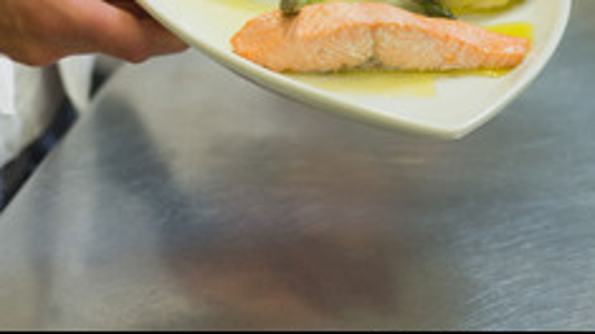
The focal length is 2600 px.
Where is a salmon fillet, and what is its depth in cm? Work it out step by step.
Location: (373, 41)
Opposite edges: (234, 36), (527, 46)
Span in the image = √((527 - 234)² + (46 - 36)²) = 293 px
True span ≈ 17.1 cm
Distance = focal length × true span / span in the image = 2600 × 17.1 / 293 = 151.7 cm
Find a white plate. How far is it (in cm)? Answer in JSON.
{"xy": [353, 89], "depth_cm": 150.2}
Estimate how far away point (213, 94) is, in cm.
173.9
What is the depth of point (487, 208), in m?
1.597
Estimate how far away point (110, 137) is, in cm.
167.8
